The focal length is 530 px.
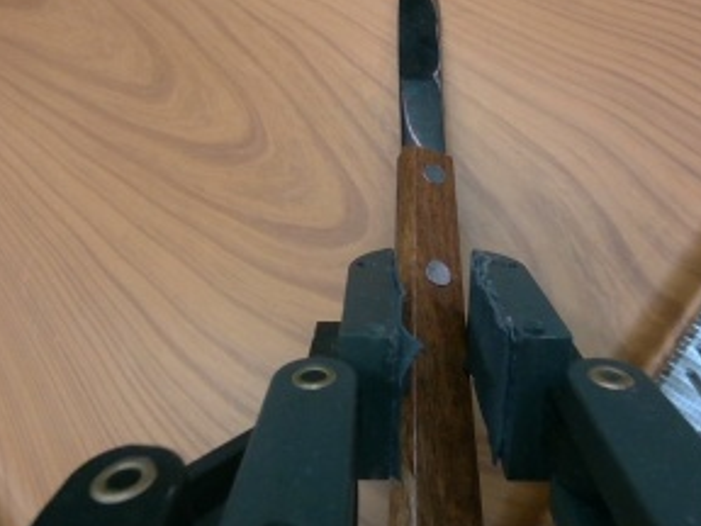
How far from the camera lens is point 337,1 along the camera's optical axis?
187mm

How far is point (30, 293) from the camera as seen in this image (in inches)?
6.66

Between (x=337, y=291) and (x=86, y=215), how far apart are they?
9.1cm

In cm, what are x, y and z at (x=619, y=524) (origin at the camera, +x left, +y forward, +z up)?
(-2.6, 4.9, -2.5)

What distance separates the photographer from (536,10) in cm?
16.4

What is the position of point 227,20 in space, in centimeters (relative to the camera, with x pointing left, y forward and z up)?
(4.5, 19.6, 8.9)

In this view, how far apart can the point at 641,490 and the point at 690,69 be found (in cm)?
14.0

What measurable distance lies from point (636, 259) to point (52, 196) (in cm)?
18.0

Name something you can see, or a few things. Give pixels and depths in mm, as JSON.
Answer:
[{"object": "knife", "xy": [424, 118], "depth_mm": 142}]

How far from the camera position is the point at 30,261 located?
17.4 centimetres

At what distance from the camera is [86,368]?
15.3cm

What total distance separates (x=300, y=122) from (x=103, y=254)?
0.239 ft

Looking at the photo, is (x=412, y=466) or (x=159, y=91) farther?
(x=159, y=91)

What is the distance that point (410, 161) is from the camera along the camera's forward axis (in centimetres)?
13.3

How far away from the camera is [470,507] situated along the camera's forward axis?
0.234 ft

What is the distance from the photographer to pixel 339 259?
0.477 ft

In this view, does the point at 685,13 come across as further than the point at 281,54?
No
